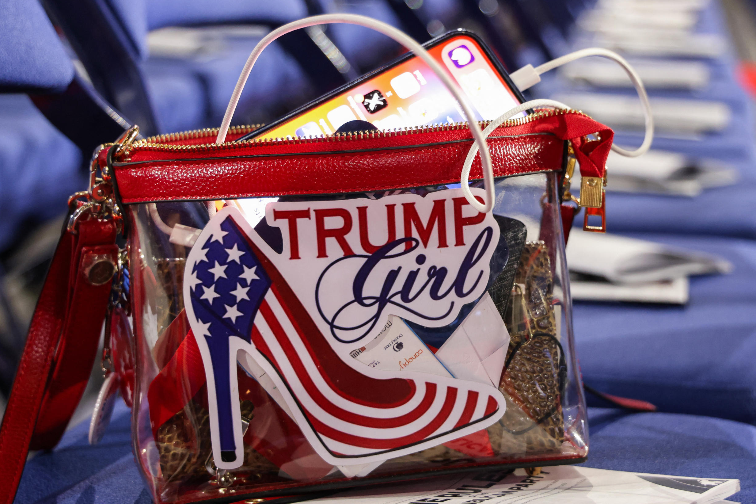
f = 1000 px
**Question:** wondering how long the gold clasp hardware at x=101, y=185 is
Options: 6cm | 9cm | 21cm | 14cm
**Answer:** 6cm

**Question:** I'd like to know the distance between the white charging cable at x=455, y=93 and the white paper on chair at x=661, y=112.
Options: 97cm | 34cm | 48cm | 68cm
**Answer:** 97cm

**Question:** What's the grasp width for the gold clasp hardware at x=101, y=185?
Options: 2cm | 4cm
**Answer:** 2cm

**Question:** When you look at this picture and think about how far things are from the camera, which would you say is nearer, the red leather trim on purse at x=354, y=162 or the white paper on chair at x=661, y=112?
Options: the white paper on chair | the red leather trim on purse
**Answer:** the red leather trim on purse

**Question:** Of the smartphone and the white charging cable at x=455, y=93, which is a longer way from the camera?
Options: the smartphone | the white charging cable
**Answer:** the smartphone

